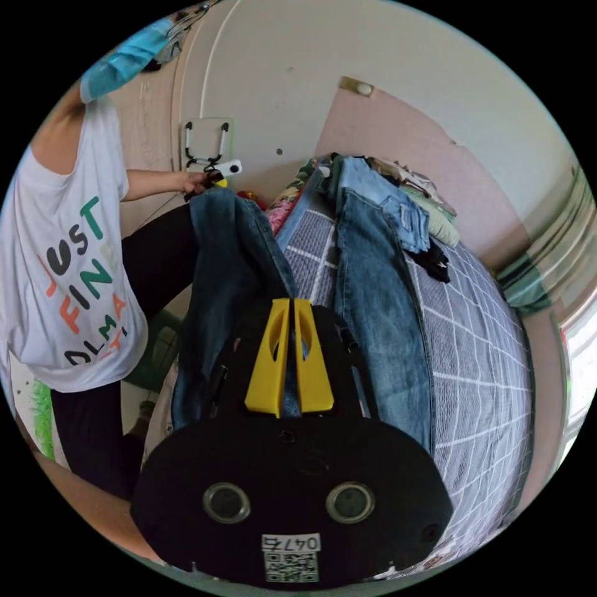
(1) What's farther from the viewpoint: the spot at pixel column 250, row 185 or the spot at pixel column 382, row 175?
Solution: spot at pixel column 250, row 185
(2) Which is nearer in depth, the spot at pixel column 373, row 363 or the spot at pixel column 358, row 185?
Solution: spot at pixel column 373, row 363
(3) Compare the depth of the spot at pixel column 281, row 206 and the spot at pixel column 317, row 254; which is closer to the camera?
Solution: spot at pixel column 317, row 254
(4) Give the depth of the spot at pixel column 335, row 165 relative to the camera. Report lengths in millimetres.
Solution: 499
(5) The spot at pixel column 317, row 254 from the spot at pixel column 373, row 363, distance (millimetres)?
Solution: 267
